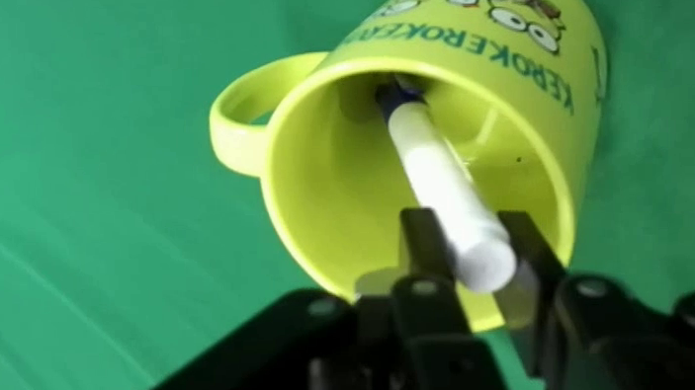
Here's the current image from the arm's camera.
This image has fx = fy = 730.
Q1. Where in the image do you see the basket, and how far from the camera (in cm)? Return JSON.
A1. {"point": null, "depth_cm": null}

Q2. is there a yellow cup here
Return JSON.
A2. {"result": true}

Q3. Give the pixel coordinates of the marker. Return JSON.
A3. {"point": [442, 180]}

